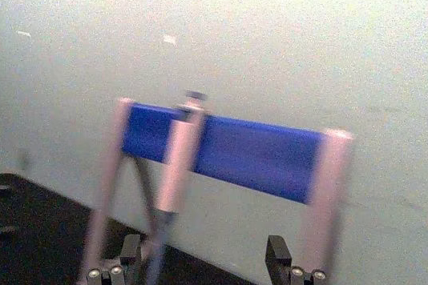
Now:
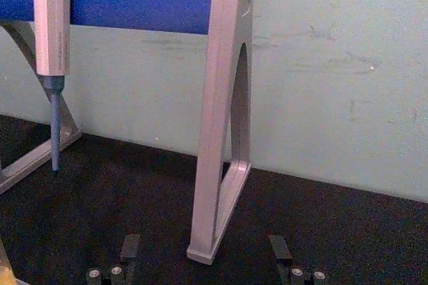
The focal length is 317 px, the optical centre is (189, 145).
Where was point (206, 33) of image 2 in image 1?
[306, 203]
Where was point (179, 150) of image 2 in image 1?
[255, 281]
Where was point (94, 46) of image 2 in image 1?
[193, 174]
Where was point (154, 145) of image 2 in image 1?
[231, 270]
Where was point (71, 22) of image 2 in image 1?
[191, 170]
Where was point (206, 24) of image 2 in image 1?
[306, 195]
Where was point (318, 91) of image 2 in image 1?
[406, 254]
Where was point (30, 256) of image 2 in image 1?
out of view
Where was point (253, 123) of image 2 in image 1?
[335, 271]
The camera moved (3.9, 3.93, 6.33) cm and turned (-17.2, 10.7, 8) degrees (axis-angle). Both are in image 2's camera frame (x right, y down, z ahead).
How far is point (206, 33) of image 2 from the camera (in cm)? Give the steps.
Same point in image 1: (306, 203)
Lens distortion: small
Corrected for the turn = (306, 203) rotated by (17.2, -10.7, -8) degrees = (242, 95)
Shift in y = 95 - 33 = 62 px
Pixels from centre = 95 - 145 = -50 px
Depth = (focal length * move down - pixels from centre * move ahead) / shift = (317 * 3.93 - (-50) * 6.33) / 62 = (1245.81 - (-316.5)) / 62 = 1562.31 / 62 = 25.2 cm
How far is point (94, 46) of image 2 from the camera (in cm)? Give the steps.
Same point in image 1: (193, 174)
Lens distortion: small
Corrected for the turn = (193, 174) rotated by (17.2, -10.7, -8) degrees = (130, 81)
Shift in x = 130 - 94 = 36 px
Pixels from centre = 130 - 189 = -59 px
Depth = (focal length * move right - pixels from centre * move ahead) / shift = (317 * 3.9 - (-59) * 6.33) / 36 = (1236.3 - (-373.47)) / 36 = 1609.77 / 36 = 44.7 cm
